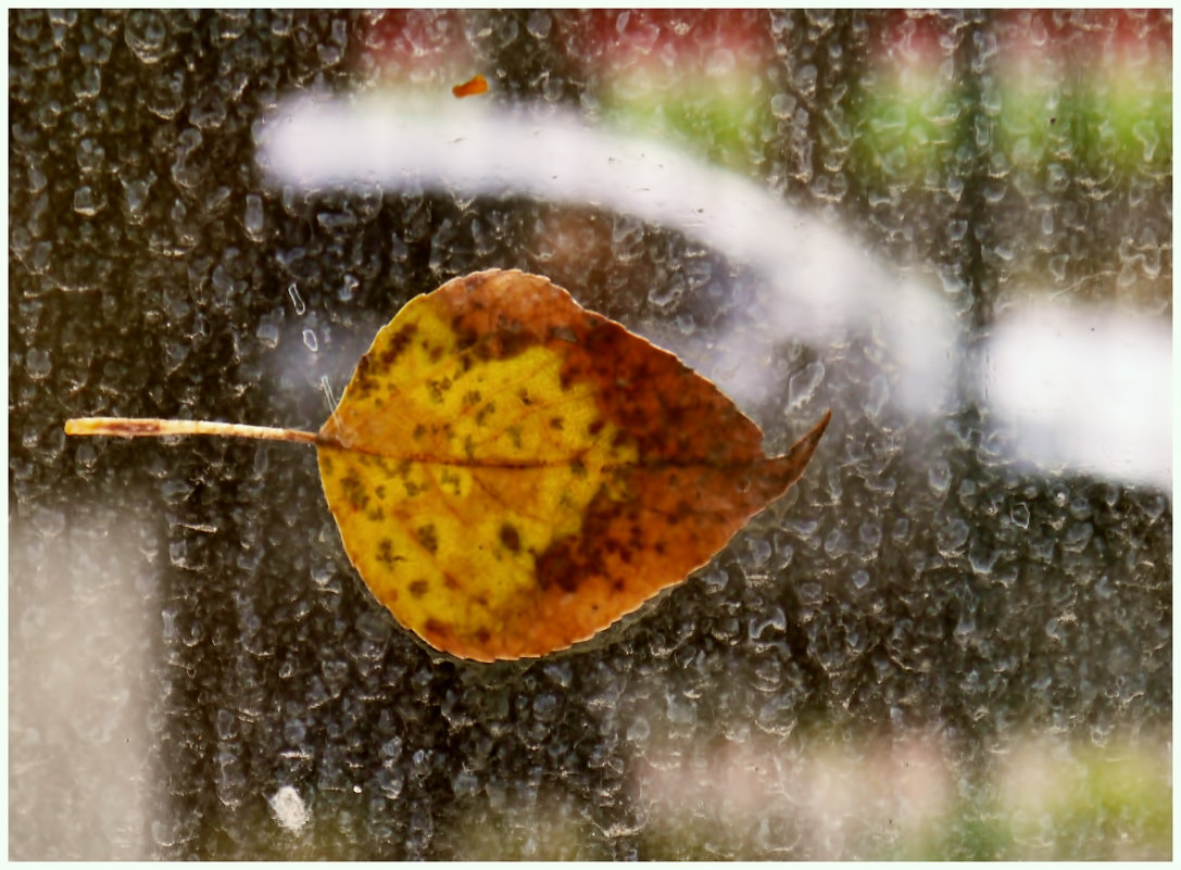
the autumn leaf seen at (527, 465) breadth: 4.4 centimeters.
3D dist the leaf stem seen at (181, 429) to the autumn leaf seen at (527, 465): 4.2 centimeters.
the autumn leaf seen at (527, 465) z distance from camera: 13.0 centimeters.
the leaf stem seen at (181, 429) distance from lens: 13.4 centimeters.
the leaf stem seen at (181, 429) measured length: 3.0 centimeters.
